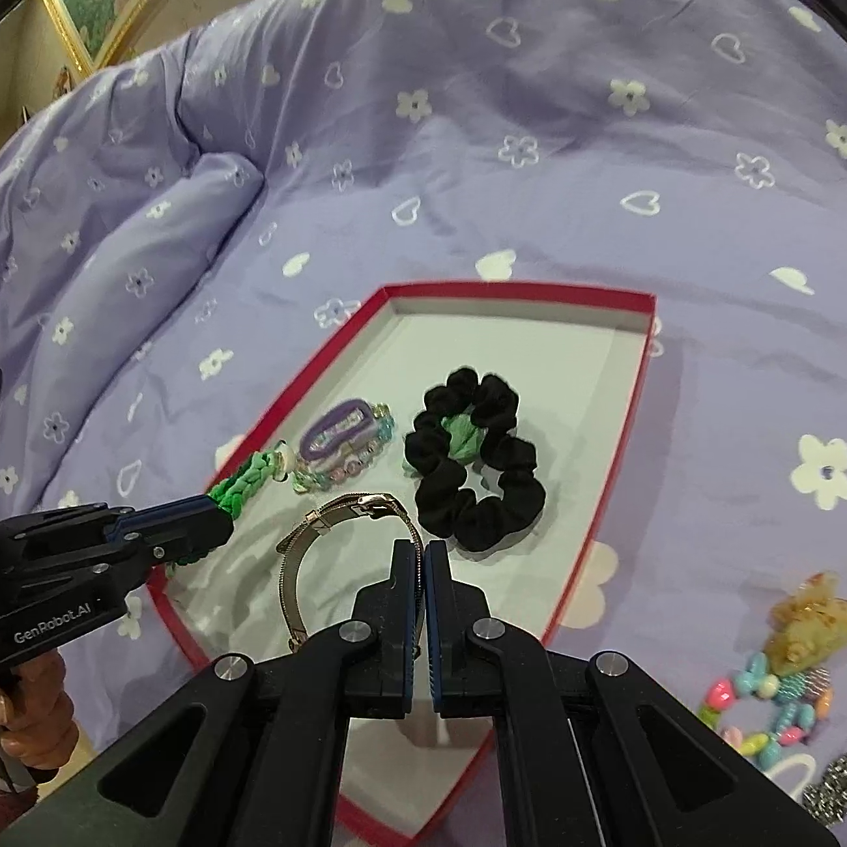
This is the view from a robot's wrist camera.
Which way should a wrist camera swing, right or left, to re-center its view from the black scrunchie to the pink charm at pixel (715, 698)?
right
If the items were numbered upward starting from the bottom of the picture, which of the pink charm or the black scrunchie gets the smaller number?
the pink charm
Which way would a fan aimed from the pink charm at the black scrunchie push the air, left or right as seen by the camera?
left
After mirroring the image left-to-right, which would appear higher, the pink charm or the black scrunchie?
the black scrunchie
